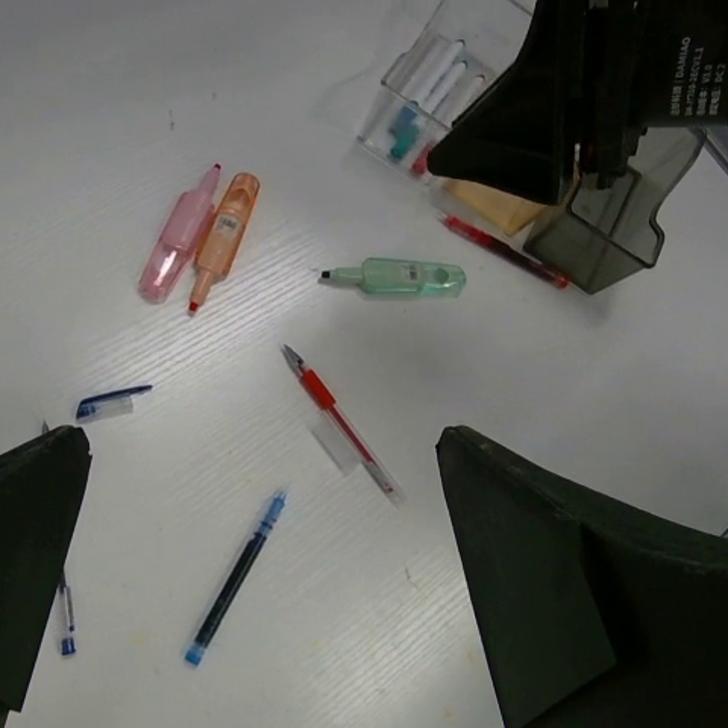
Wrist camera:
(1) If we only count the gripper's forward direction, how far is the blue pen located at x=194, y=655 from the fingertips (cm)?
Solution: 0.9 centimeters
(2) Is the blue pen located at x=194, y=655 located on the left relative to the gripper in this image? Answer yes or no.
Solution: yes
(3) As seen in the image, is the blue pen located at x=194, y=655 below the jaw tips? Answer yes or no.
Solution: yes
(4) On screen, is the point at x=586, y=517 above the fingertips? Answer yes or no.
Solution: no
